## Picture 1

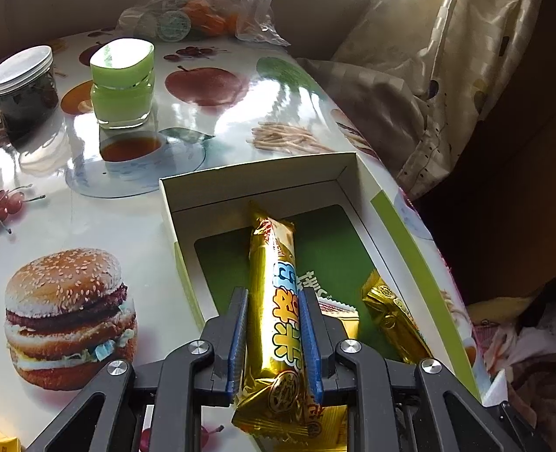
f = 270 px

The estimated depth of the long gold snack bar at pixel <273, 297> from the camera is 4.9 inches.
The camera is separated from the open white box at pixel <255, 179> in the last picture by 6.7 inches.
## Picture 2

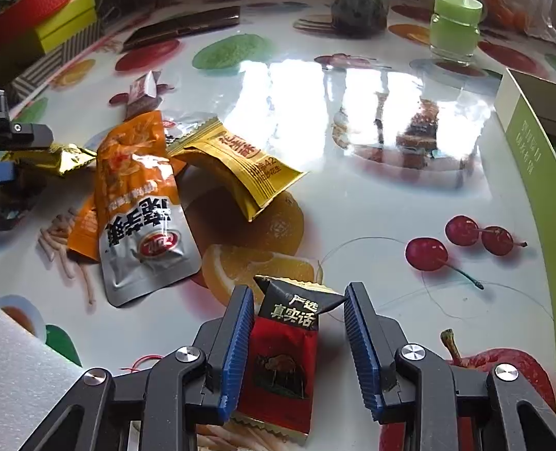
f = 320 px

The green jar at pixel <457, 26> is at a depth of 8.9 inches.
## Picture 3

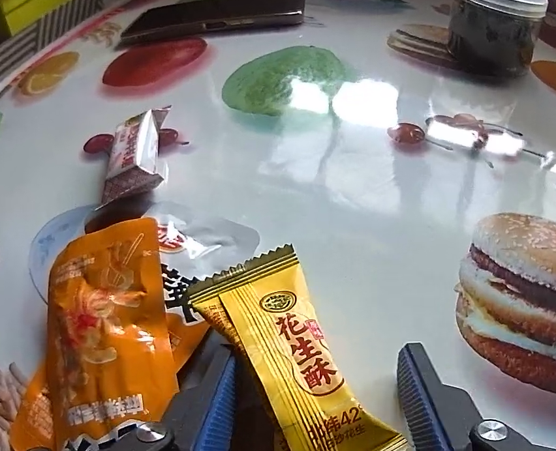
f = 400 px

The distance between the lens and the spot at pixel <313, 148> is 7.6 inches.
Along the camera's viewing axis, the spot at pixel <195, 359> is 5.1 inches out.
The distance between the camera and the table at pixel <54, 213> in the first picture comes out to 5.3 inches.
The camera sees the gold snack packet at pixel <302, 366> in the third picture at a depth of 4.1 inches.
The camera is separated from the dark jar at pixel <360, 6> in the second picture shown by 10.8 inches.
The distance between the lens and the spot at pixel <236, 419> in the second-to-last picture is 4.1 inches.
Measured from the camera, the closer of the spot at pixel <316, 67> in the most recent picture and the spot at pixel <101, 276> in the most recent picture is the spot at pixel <101, 276> in the most recent picture.
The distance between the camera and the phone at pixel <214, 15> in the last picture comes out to 12.2 inches.
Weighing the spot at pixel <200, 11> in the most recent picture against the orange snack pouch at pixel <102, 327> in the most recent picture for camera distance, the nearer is the orange snack pouch at pixel <102, 327> in the most recent picture.
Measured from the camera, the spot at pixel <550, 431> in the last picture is 3.8 inches away.
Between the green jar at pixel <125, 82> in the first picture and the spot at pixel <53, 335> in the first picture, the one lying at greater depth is the green jar at pixel <125, 82> in the first picture.
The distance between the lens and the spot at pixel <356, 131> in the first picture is 11.3 inches.
